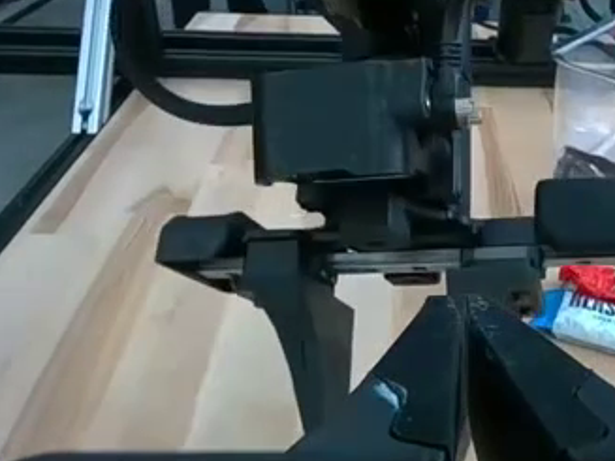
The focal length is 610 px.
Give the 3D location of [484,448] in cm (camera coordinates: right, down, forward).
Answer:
(2.7, 3.3, 8.9)

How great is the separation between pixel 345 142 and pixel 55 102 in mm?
467

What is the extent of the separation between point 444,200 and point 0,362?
0.784ft

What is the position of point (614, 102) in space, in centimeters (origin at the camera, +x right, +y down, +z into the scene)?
(19.2, -8.1, 35.9)

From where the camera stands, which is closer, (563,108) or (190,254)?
(190,254)

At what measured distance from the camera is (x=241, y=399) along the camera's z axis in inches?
11.56

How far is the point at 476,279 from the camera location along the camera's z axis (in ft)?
0.638

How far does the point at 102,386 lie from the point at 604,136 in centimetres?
33.4

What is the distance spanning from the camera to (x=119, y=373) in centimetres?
31.3

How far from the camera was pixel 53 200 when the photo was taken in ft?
1.441

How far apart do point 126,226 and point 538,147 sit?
0.999ft

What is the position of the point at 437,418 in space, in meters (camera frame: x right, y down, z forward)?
(0.014, 0.020, 0.064)

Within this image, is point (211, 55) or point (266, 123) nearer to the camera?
point (266, 123)

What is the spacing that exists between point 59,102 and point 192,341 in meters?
0.335

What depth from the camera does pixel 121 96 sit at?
0.571 m

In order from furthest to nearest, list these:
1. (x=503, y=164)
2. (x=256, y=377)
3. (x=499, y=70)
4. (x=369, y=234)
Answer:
(x=499, y=70)
(x=503, y=164)
(x=256, y=377)
(x=369, y=234)

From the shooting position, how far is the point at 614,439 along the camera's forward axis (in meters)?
0.057

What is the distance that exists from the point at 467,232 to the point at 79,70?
0.415 m

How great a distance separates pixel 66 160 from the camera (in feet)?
1.580

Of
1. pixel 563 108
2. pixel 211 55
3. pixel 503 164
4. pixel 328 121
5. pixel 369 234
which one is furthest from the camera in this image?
pixel 211 55

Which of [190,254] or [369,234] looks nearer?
[369,234]

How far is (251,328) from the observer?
1.084ft

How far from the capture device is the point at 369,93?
0.170 metres
